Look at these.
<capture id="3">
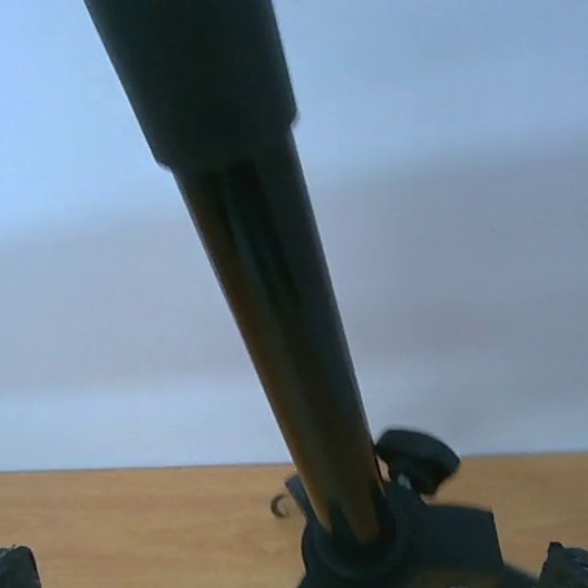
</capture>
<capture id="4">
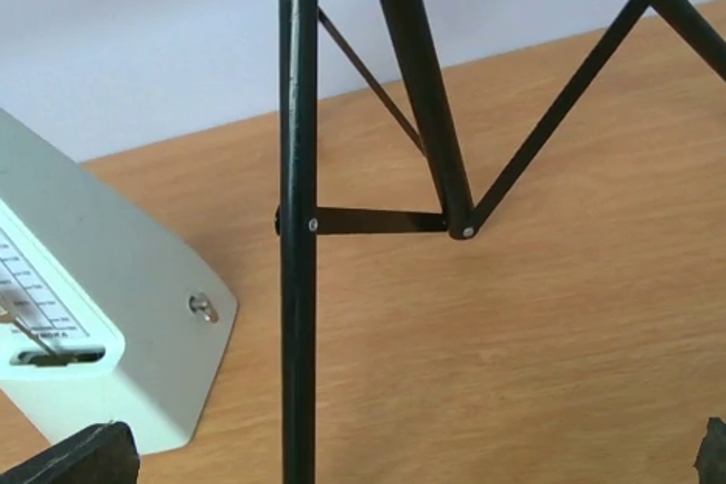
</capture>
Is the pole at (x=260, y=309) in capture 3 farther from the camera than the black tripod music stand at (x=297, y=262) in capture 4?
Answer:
No
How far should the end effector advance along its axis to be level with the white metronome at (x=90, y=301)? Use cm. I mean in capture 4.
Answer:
17
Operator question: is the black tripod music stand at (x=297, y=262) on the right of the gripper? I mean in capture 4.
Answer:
No
